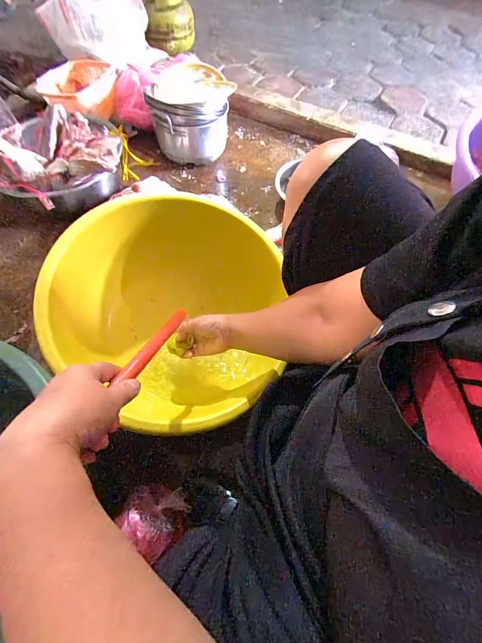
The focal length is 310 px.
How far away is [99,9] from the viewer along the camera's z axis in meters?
1.068

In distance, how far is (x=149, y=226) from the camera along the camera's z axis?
23.73 inches

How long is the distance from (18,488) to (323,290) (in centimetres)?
30.9

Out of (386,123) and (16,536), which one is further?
(386,123)

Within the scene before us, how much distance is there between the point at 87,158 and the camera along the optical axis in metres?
0.760

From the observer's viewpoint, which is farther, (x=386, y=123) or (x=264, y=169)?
(x=386, y=123)

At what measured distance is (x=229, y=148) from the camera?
108.7 cm

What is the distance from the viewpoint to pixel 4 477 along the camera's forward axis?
16.4cm

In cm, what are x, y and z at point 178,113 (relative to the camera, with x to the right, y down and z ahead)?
(-17.4, -57.6, 85.2)

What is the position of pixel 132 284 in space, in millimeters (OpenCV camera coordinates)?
(-228, -78, 644)

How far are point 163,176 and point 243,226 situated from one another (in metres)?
0.535

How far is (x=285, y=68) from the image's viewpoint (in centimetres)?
136.9

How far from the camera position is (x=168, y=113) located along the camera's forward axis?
84.9 cm

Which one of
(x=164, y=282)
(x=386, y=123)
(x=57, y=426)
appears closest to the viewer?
(x=57, y=426)

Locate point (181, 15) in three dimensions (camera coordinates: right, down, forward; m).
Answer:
(-0.245, -1.252, 1.259)

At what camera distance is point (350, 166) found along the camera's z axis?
0.321 metres

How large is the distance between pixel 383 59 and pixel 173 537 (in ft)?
6.607

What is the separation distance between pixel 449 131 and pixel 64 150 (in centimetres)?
136.2

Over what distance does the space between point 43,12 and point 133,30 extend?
289 mm

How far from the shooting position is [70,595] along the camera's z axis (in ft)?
0.480

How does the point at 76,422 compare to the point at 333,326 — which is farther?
the point at 333,326

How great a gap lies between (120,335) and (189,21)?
145.3 centimetres

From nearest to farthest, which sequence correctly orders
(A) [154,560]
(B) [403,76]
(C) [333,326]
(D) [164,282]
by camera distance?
1. (C) [333,326]
2. (A) [154,560]
3. (D) [164,282]
4. (B) [403,76]
